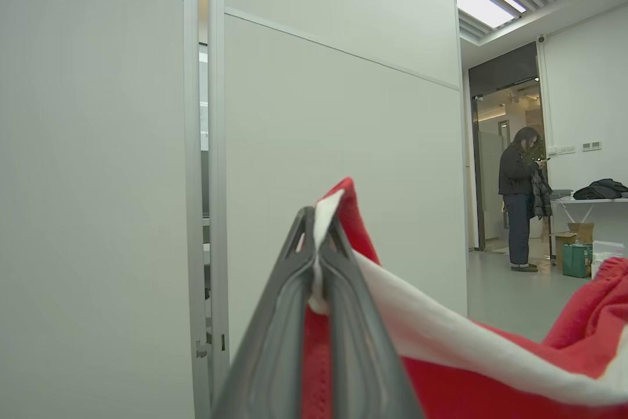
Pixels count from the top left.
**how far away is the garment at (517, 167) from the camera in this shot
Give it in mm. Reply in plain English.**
The camera sees the garment at (517, 167) at a depth of 3081 mm.

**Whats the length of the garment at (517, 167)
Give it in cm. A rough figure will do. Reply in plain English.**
Physically, the garment at (517, 167) is about 49 cm in length.

